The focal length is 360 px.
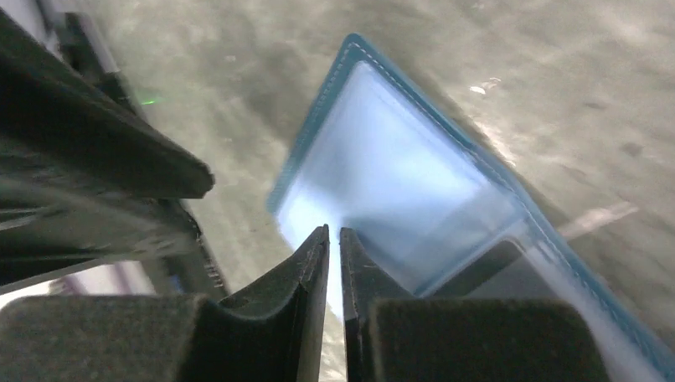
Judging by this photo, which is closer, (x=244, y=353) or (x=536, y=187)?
(x=244, y=353)

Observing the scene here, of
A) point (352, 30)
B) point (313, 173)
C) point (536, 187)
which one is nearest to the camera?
point (536, 187)

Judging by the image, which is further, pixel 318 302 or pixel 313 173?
pixel 313 173

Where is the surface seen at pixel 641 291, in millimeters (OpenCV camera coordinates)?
(81, 27, 93)

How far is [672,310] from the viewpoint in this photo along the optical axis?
8.9 centimetres

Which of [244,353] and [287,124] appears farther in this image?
[287,124]

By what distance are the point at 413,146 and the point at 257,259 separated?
12.8 centimetres

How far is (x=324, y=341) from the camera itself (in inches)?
7.42

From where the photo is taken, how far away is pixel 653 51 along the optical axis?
8.2cm

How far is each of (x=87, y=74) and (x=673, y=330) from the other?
39.5cm

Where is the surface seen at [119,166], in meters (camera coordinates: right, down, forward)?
(-0.072, -0.008, 0.122)

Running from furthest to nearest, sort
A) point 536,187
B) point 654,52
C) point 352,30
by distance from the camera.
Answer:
point 352,30
point 536,187
point 654,52

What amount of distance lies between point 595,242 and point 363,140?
0.274ft

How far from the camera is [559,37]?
93 mm

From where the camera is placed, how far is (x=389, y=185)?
0.137 metres

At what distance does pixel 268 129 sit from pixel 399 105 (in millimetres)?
78

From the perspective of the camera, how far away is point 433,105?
0.121m

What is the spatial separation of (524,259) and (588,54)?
59mm

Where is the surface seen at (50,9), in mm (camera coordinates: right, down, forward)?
(-266, -169, 343)

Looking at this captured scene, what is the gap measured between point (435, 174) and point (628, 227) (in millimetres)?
56

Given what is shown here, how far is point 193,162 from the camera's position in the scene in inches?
5.14

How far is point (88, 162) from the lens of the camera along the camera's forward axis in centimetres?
11.8

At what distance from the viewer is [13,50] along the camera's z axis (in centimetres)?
10.0
